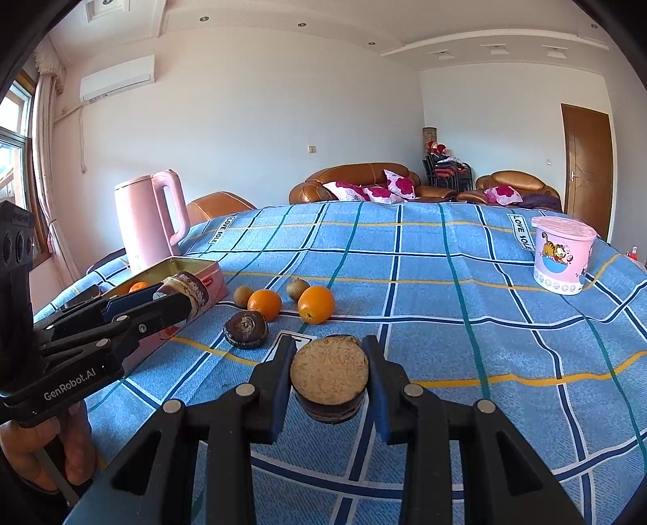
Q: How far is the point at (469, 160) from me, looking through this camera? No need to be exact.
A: 11 ft
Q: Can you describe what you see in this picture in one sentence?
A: My black gripper holds a round brown object above a blue plaid cloth with small round fruits, a pink kettle, a tray and a pink lidded tub on it, with brown sofas and a door in the room behind.
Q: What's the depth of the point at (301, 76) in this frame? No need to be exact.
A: 7 ft
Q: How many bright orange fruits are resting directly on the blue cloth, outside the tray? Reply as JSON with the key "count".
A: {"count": 2}
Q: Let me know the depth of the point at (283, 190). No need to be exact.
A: 9 ft
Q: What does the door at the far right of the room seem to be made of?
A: Brown wood
